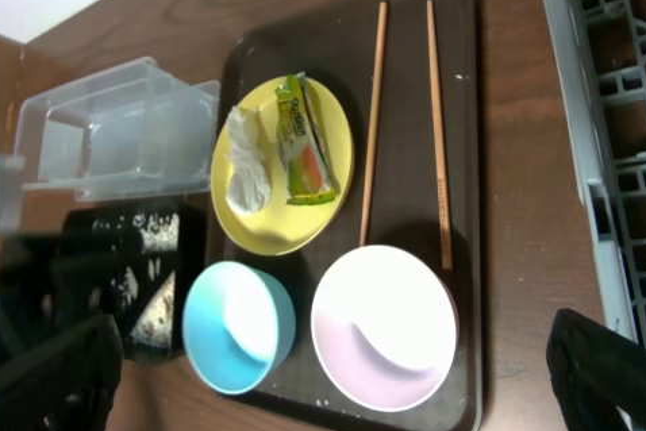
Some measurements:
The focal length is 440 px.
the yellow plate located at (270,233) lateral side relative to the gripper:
left
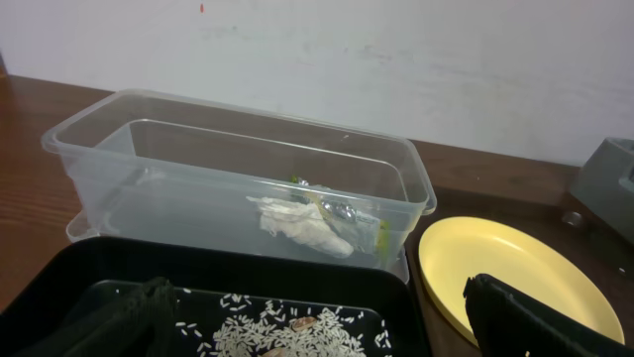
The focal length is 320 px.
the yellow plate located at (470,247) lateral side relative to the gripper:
right
